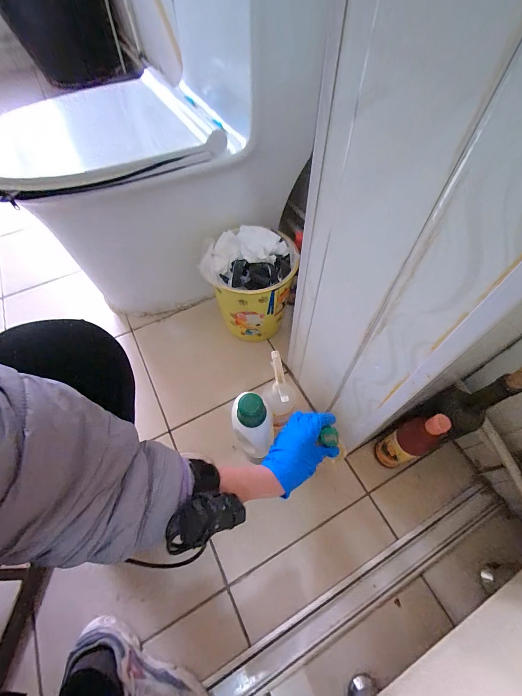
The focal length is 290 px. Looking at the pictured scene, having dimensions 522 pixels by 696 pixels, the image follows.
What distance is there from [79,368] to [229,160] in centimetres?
53.4

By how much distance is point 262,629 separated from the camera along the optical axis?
0.537 meters

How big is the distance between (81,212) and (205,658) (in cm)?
87.6

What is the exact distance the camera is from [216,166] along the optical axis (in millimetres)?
618

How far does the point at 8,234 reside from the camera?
45.23 inches

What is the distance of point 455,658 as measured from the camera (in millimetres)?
394

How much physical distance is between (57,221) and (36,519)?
64.5 cm

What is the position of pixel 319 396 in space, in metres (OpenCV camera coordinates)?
(0.147, 0.122, 0.737)

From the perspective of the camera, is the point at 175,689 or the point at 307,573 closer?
the point at 175,689

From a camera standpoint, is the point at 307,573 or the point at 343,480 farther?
the point at 343,480

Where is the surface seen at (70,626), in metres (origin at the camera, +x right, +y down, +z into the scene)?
(-0.349, 0.510, 0.540)

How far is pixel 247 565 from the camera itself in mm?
586

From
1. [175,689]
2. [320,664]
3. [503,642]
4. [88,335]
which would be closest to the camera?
[88,335]

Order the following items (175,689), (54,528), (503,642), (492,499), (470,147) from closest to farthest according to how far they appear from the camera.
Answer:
(470,147) < (54,528) < (503,642) < (175,689) < (492,499)

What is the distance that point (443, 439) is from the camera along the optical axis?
539mm

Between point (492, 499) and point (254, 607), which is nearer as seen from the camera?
point (254, 607)

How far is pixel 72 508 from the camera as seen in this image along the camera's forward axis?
0.762 ft

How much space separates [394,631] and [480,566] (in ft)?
0.704

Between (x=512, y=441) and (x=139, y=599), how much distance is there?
30.27 inches

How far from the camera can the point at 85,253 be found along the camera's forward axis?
2.415ft

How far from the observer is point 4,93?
1.828m

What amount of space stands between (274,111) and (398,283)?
1.391 ft

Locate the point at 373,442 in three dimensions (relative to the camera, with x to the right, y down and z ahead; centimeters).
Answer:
(26.6, 22.4, 69.7)
